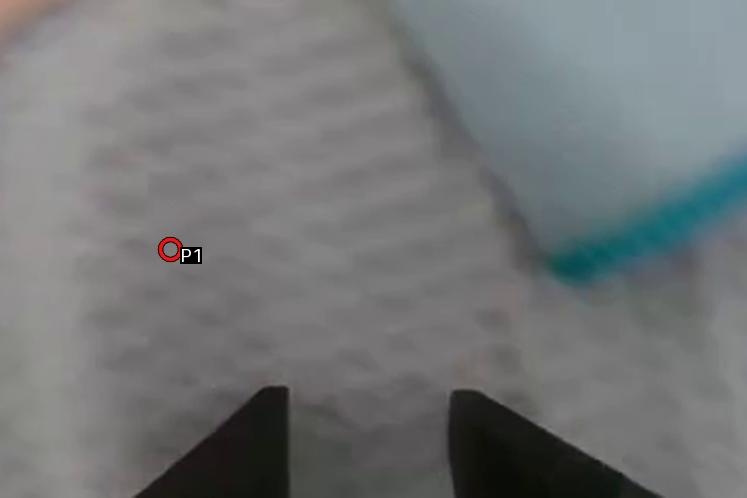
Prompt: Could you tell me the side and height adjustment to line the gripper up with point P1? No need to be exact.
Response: Left 4 cm, then up 2 cm.

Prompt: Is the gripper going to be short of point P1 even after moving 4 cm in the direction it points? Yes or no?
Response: No.

